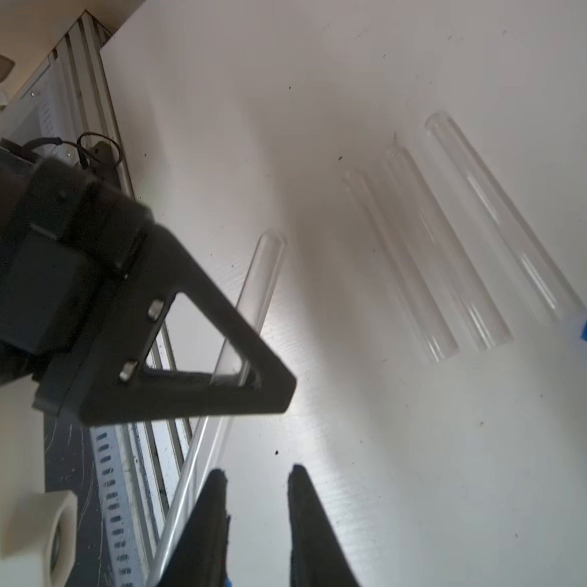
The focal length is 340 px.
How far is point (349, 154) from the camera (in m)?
0.269
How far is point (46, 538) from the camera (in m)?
0.117
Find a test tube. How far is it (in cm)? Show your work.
Position in the image: (544, 288)
Endpoints: (426, 121), (564, 318)
Apparent size = sqrt((564 - 426)^2 + (318 - 121)^2) = 241 px
Actual size: about 14.8 cm
Distance = focal length * actual size / apparent size = 340 * 14.8 / 241 = 20.9 cm
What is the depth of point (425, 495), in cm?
22.0
